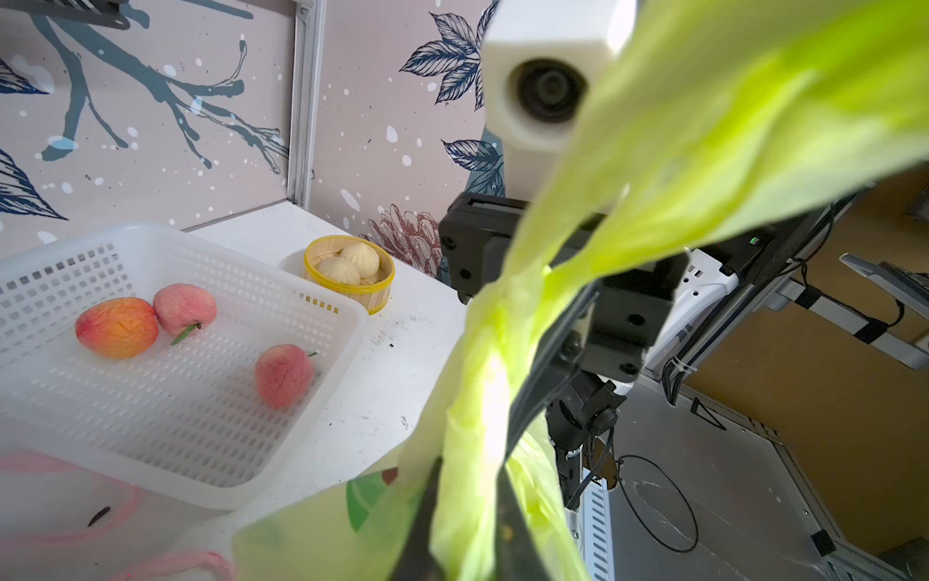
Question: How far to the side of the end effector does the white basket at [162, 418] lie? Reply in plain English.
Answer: To line the gripper up with the white basket at [162, 418], it needs to move 0.333 m to the left.

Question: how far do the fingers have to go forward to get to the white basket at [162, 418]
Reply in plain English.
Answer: Projected onto the approach axis, the distance from the fingertips to the white basket at [162, 418] comes to 0.198 m.

